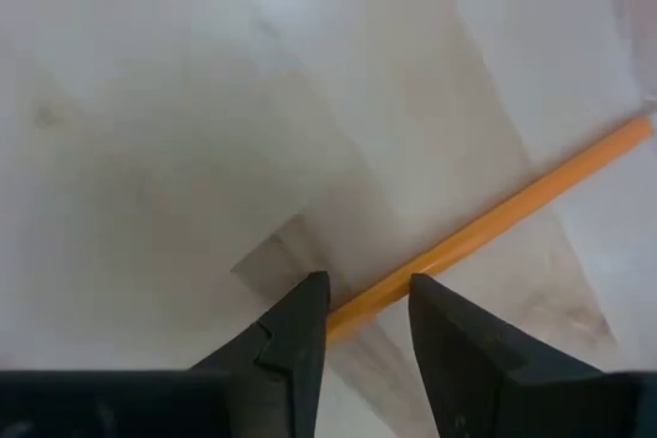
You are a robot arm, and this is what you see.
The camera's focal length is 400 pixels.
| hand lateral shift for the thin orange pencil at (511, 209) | Right by 0.04m |
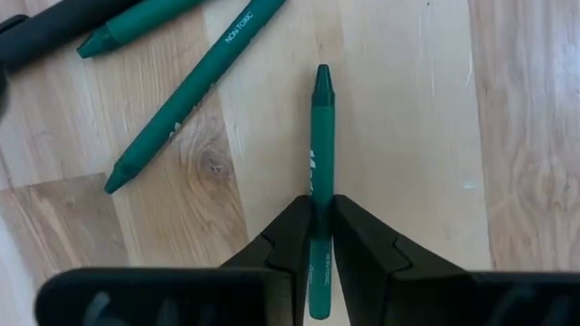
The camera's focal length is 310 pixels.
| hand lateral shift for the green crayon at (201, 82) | Left by 0.04m |
